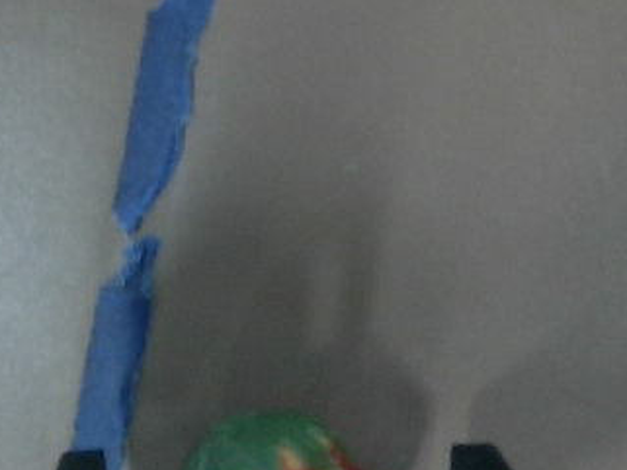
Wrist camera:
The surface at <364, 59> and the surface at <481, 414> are 6.4 centimeters apart.
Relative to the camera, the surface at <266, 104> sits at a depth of 14.4 centimeters.
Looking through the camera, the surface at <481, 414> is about 16.1 centimeters away.
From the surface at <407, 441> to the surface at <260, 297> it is 3.6 centimeters.
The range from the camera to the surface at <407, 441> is 16.2 centimeters.
